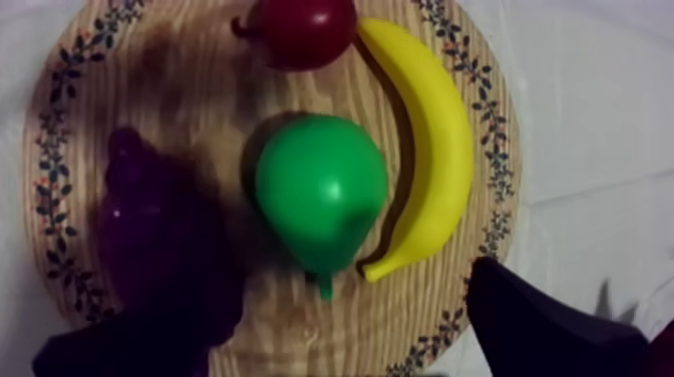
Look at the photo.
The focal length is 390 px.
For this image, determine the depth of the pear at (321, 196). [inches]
6.7 inches

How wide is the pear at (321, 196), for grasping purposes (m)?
0.063 meters

